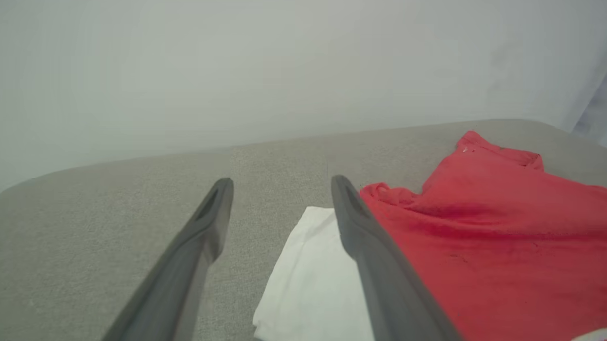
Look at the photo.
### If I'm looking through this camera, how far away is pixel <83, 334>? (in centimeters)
17.4cm.

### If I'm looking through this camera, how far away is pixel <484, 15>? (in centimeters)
60.5cm.

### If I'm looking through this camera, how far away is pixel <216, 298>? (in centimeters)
20.1cm.

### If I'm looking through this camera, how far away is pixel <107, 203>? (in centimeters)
29.6cm.

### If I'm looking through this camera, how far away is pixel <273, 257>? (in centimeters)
23.4cm.

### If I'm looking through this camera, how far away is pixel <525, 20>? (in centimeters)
63.8cm.

